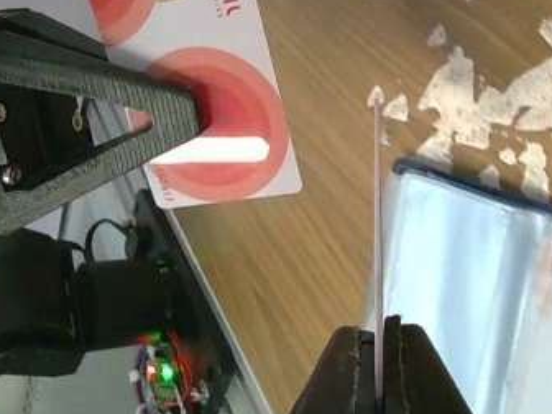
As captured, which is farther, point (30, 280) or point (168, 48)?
point (30, 280)

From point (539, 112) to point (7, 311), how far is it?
32.9cm

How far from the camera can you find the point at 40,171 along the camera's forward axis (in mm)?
229

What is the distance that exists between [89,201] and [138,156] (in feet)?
1.64

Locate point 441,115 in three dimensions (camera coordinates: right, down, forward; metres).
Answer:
(0.068, -0.037, 0.257)

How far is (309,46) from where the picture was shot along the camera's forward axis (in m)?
0.34

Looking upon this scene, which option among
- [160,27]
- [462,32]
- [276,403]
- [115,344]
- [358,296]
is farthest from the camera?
[115,344]

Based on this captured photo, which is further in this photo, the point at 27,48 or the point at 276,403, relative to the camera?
the point at 276,403

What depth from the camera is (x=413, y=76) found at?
271 millimetres

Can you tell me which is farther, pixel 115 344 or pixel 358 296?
pixel 115 344

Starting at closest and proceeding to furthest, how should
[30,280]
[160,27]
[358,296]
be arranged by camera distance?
[160,27] → [358,296] → [30,280]

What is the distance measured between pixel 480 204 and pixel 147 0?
0.13m

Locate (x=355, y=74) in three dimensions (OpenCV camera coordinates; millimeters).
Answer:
(39, -64, 308)

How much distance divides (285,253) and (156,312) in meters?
0.14

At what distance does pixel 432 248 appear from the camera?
0.815 ft

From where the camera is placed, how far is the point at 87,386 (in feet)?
2.41

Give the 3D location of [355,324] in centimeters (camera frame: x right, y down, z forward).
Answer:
(3.9, 5.6, 31.4)

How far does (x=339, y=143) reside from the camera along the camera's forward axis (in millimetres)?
321

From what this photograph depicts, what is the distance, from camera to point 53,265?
1.444 ft

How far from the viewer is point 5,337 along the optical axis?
0.41 metres

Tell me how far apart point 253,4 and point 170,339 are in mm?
337

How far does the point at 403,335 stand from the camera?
0.286 feet

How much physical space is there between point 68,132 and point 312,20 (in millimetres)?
155
